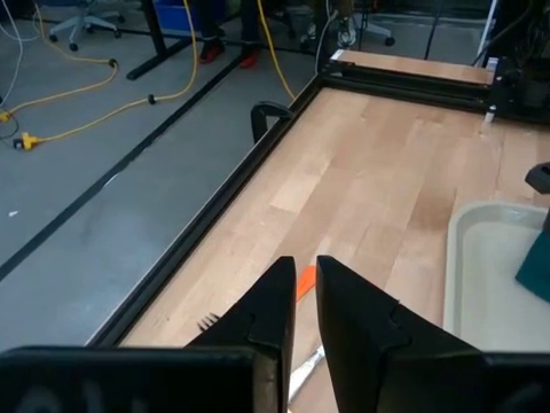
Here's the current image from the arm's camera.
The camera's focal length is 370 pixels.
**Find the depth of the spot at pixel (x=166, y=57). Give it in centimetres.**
Somewhere near 318.2 centimetres.

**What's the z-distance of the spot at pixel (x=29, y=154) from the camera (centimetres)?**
Maybe 228.9 centimetres.

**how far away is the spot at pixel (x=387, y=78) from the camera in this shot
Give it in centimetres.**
76.1 centimetres.

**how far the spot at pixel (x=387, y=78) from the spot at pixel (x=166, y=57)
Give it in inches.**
About 113.2 inches apart.

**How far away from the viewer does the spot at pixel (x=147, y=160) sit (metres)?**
2.158 metres or so.

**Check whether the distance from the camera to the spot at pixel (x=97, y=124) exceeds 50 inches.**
yes

